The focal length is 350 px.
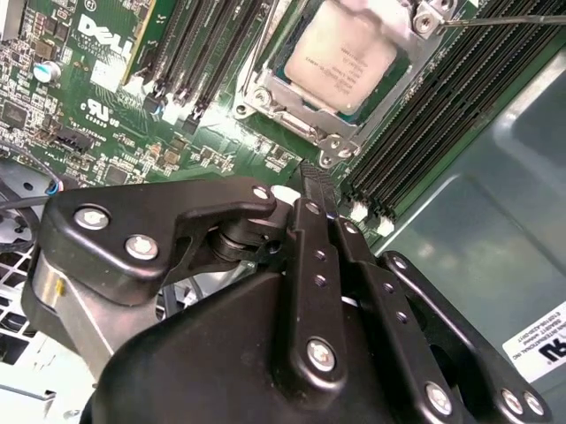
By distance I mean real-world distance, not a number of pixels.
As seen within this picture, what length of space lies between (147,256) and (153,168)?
0.148m

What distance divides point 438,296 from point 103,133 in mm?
183

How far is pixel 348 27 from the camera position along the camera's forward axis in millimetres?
159

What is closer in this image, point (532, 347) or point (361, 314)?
point (361, 314)

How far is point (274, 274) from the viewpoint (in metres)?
0.089

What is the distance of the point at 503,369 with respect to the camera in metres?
0.090

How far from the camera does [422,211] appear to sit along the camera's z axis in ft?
0.692

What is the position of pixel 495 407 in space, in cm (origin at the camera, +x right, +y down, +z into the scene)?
(4.8, 4.4, 7.7)

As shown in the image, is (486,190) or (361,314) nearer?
(361,314)

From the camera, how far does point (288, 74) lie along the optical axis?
169 mm

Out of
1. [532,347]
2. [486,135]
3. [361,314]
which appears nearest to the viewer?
[361,314]

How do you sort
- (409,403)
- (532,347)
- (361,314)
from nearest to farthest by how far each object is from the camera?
1. (409,403)
2. (361,314)
3. (532,347)

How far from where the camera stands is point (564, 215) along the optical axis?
0.448 ft

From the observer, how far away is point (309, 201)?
125 millimetres

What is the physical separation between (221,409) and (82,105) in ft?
0.602

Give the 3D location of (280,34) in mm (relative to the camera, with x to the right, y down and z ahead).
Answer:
(0, -83, 165)

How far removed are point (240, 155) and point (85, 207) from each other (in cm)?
13.3

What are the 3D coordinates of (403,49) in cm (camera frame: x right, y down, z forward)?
(5.9, -7.8, 16.8)

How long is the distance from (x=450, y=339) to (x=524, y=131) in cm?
13.0

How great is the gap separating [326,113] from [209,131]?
64 mm

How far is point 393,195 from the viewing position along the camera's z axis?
21.2 cm

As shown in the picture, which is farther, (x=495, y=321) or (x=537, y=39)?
(x=537, y=39)

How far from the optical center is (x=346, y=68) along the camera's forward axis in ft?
0.550
